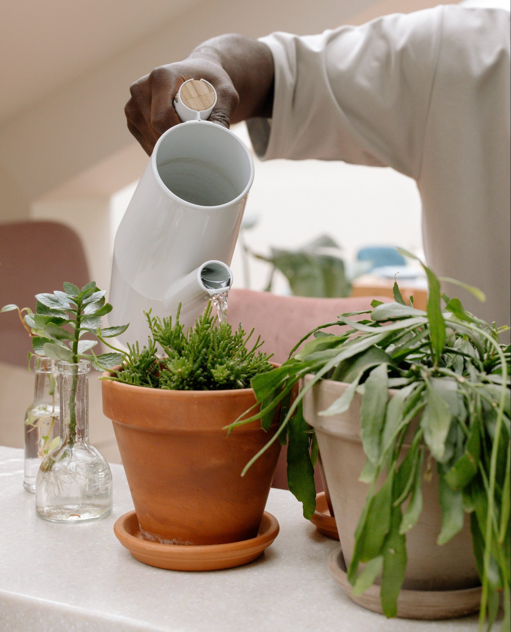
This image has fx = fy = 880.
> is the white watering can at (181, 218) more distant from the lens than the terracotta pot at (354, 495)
yep
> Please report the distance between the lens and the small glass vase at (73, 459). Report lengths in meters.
Its depth is about 0.893 m.
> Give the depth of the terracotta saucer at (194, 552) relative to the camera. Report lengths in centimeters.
Depth: 75.7 cm.
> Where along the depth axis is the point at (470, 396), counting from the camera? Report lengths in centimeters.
65.2 cm from the camera.
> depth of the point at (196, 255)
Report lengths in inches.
Looks like 33.8 in.
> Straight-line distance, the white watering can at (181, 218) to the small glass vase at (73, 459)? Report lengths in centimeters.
Roughly 27.0 cm.
